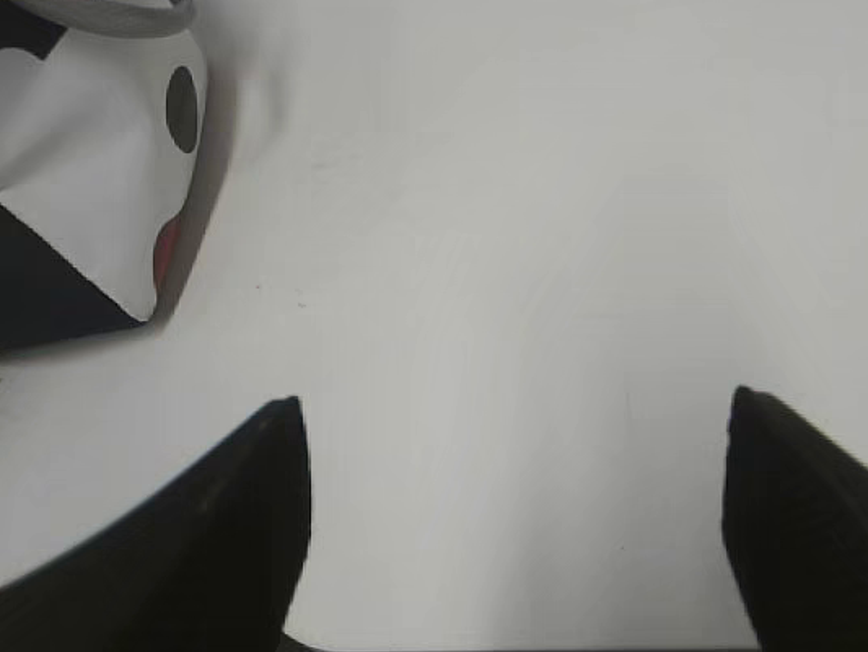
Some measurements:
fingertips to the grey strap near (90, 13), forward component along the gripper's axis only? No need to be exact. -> Roughly 0.27 m.
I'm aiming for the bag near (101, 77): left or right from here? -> Hmm, left.
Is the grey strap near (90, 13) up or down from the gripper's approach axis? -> Go up.
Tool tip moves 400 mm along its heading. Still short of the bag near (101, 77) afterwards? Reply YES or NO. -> NO
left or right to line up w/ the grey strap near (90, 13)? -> Should be left.
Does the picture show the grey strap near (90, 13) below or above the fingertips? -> In the picture, the grey strap near (90, 13) is above the fingertips.
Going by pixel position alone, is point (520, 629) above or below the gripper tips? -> Point (520, 629) appears below the gripper tips in the image.
